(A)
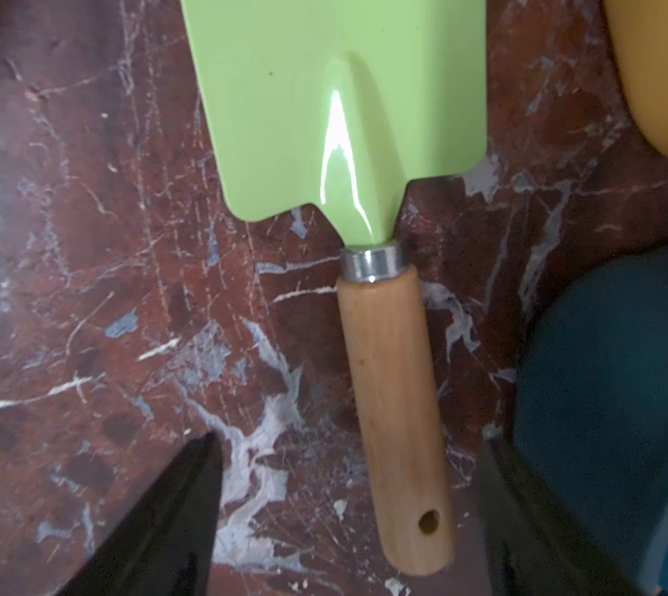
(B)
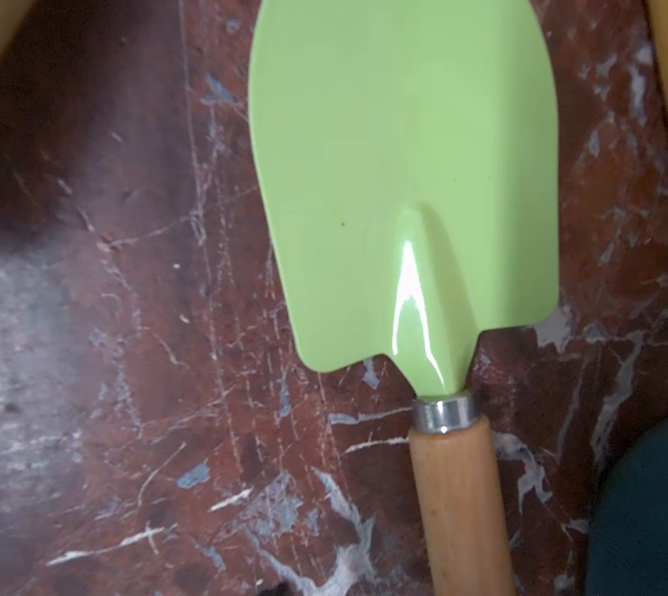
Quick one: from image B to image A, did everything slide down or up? Up.
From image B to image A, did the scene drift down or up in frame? Up.
